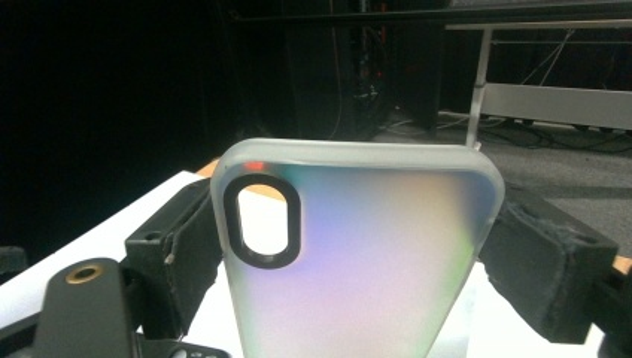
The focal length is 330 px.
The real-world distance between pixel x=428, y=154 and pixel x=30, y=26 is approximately 49 inches.
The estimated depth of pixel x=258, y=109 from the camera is 65 inches.
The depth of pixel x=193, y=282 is 3 inches.
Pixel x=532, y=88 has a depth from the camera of 55 inches.
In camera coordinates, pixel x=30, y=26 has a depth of 36 inches.
